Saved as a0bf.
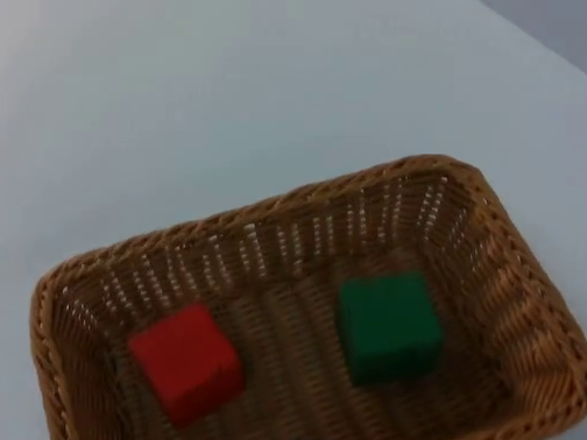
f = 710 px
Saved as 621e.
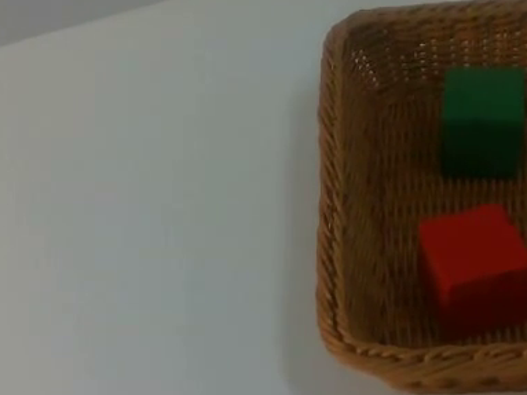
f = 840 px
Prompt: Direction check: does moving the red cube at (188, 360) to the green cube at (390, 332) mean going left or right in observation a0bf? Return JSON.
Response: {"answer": "right"}

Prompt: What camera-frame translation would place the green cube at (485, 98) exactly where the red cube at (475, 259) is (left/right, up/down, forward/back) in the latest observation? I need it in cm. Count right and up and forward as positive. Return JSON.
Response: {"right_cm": -2.0, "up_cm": -10.1, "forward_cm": -7.8}

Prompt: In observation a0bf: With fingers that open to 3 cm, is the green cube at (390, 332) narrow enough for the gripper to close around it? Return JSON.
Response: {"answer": false}

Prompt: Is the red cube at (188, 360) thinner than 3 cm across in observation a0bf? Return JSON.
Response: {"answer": false}

